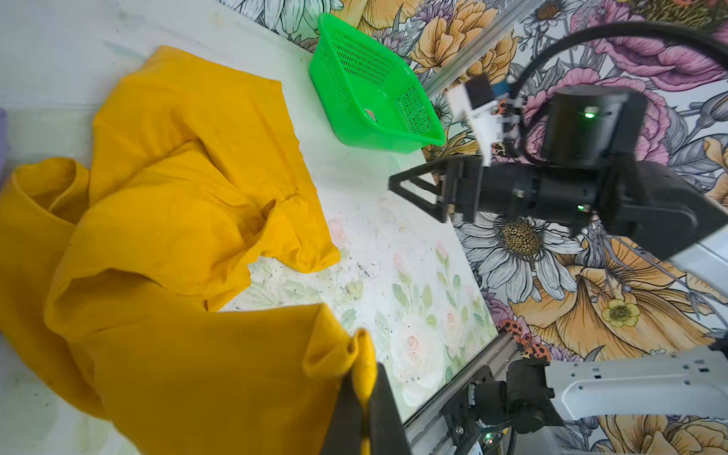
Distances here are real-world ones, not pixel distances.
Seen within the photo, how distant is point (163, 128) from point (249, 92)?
6.86 inches

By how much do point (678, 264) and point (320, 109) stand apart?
0.559m

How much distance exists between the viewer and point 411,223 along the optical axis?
2.107 ft

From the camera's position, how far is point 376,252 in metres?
0.515

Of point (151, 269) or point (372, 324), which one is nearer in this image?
point (151, 269)

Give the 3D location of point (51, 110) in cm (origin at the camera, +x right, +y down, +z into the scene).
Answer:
(-29.9, -10.4, 26.9)

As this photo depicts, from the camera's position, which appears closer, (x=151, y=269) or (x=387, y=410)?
(x=387, y=410)

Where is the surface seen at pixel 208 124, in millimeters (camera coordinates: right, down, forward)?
(-199, -124, 359)

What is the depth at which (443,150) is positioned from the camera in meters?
0.910

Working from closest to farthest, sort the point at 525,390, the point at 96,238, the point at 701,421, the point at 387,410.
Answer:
the point at 387,410, the point at 96,238, the point at 525,390, the point at 701,421

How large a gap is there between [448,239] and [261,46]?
0.586m

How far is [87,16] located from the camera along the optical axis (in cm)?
32.6

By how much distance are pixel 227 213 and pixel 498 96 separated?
0.318 meters

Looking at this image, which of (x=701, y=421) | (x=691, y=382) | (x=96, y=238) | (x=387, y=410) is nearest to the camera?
(x=387, y=410)

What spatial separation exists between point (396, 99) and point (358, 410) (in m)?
0.850

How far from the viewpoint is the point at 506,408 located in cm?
46.4

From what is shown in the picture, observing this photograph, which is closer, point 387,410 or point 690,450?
point 387,410

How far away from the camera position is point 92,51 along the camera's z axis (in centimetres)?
31.6

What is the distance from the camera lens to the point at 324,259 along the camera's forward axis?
16.10 inches

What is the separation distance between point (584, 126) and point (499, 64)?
2.243ft

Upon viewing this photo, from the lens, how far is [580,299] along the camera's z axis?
0.677 metres

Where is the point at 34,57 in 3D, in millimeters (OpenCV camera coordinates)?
(-325, -156, 276)

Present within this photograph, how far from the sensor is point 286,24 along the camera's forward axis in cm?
60.2
